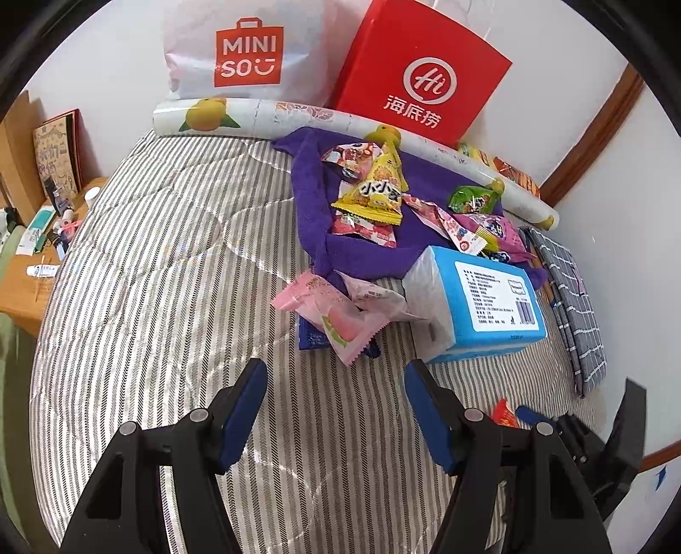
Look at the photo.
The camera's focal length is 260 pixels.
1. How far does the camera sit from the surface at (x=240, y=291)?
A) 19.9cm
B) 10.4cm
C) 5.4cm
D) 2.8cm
A) 19.9cm
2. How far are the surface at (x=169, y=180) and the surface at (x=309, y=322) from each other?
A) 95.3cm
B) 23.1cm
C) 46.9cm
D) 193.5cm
B) 23.1cm
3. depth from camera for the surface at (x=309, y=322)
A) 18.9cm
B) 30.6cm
A) 18.9cm
